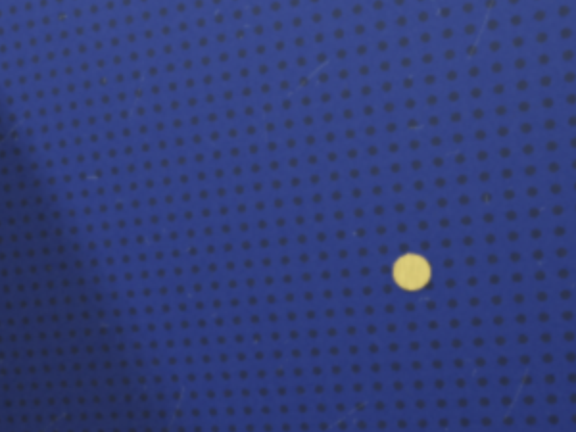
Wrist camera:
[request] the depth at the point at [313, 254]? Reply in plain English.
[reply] Approximately 439 mm.
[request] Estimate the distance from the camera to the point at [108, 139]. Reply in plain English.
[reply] Its depth is about 460 mm.
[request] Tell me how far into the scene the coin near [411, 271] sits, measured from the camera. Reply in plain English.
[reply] The camera is 428 mm from the coin near [411, 271].
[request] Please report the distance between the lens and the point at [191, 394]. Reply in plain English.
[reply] About 453 mm from the camera.
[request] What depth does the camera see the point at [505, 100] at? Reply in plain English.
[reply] It's 421 mm away.
